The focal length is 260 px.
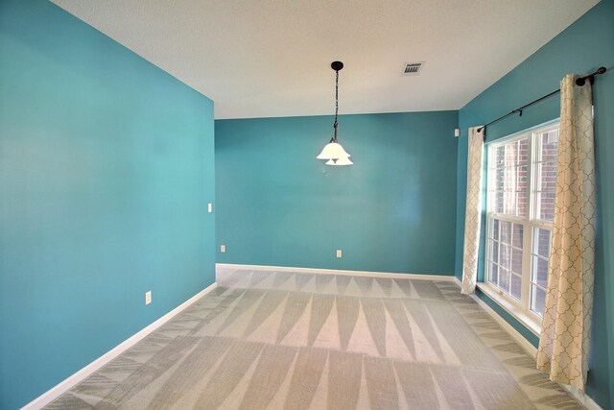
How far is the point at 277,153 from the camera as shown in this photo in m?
4.60

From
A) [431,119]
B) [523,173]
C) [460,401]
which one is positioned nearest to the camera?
[460,401]

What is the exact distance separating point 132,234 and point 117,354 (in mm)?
1054

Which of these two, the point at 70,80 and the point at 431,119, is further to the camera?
the point at 431,119

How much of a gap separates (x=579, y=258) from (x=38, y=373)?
3.71 metres

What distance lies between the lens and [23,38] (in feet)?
5.29

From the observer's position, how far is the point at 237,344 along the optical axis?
96.5 inches

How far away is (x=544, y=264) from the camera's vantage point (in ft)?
7.98

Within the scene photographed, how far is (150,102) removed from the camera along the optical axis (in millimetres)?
2619

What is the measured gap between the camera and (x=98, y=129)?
6.90ft

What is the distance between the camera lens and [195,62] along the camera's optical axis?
8.50 ft

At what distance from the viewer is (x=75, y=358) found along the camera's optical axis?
76.4 inches

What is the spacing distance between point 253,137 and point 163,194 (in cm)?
222

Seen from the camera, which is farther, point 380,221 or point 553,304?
point 380,221

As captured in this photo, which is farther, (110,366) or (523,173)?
(523,173)

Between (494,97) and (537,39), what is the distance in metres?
0.94

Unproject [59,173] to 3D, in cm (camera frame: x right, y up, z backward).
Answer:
(-177, 23, -183)

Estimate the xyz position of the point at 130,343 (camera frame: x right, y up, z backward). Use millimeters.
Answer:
(-1651, -1296, -2402)

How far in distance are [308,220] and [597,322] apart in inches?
137

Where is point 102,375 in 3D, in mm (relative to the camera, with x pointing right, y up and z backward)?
(-1620, -1350, -2025)

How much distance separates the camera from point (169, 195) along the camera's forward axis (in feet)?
9.60

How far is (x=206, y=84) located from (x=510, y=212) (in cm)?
389

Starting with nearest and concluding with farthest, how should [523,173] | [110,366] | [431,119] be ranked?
[110,366] < [523,173] < [431,119]
